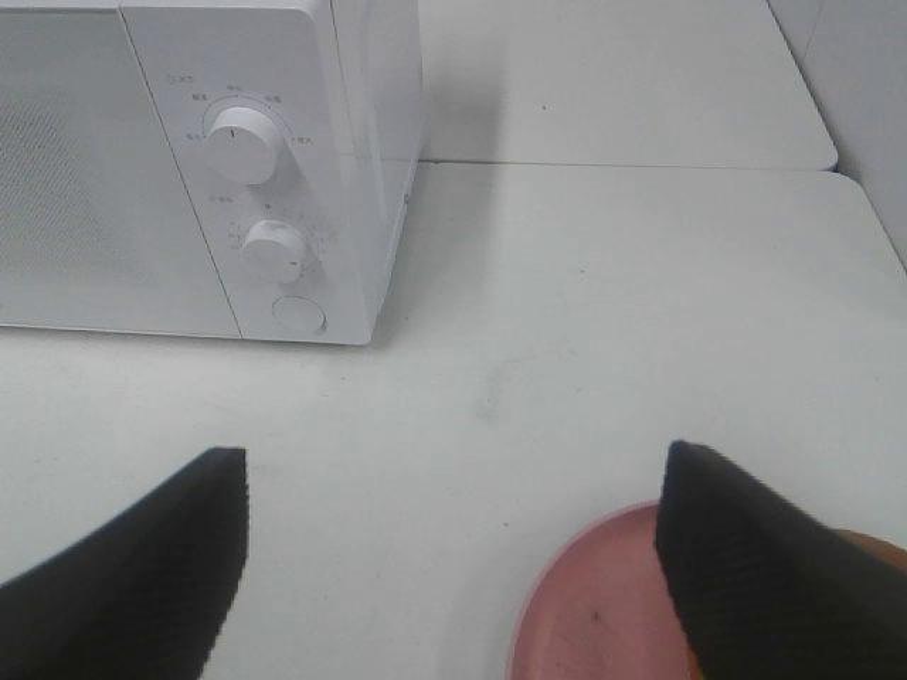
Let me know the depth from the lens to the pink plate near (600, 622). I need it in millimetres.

Depth: 373 millimetres.

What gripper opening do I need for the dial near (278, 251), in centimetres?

I'd say 3.8 centimetres.

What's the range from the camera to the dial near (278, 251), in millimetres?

The camera is 414 millimetres from the dial near (278, 251).

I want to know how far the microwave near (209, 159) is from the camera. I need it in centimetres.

Estimated at 37.3 centimetres.

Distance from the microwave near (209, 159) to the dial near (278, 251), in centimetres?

Roughly 6.6 centimetres in a straight line.

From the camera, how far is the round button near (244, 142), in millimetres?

The round button near (244, 142) sits about 362 millimetres away.

